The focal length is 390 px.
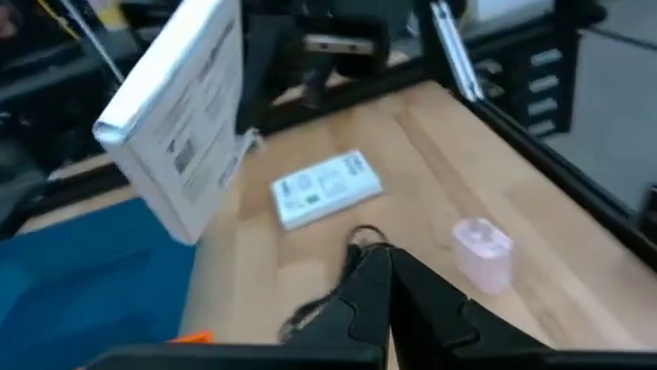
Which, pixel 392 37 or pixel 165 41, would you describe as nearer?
pixel 165 41

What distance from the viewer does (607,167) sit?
1487 millimetres

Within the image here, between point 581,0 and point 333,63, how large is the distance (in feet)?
1.769

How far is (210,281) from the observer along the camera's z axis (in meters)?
0.398

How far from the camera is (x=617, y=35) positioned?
2.376 meters

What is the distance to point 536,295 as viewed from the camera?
10.96 inches

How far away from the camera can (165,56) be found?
143mm

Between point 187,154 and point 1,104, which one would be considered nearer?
point 187,154

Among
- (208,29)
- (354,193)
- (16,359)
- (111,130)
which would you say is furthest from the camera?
(354,193)

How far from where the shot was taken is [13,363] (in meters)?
0.307

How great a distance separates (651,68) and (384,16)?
7.974 ft

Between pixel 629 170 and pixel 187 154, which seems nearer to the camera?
pixel 187 154

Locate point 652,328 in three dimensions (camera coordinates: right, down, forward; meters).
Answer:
(0.210, 0.093, 0.236)

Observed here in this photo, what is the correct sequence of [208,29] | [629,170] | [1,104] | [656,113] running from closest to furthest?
1. [208,29]
2. [1,104]
3. [629,170]
4. [656,113]

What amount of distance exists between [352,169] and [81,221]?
32.1 centimetres

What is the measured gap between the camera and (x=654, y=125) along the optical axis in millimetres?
1600

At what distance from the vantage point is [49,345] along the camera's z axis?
11.86 inches

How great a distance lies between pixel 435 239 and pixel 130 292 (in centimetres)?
33.0

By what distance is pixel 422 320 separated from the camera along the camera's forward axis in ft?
0.223

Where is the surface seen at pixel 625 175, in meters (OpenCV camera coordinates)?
(1.139, -0.037, 1.426)

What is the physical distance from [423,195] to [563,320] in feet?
0.600

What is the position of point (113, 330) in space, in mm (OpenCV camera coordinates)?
(-169, 114, 302)

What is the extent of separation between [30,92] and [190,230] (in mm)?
938
